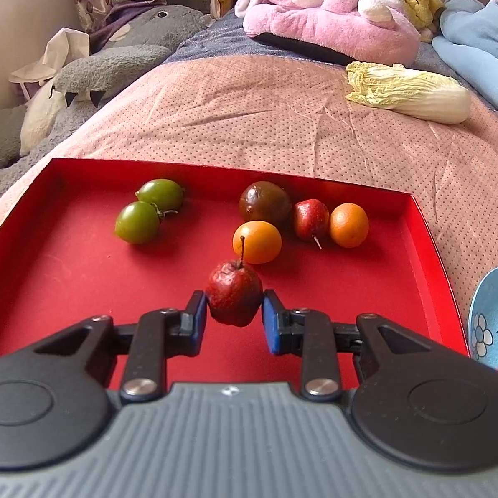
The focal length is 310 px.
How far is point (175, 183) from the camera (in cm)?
24.4
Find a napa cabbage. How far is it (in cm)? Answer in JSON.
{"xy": [407, 92], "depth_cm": 37.3}
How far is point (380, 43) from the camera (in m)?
0.425
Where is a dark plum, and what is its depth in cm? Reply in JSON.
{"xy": [265, 202], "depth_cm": 22.6}
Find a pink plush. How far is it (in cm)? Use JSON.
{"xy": [331, 24], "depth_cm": 44.9}
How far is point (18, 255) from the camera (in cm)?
20.6
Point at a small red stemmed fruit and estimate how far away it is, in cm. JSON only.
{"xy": [233, 297], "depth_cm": 13.2}
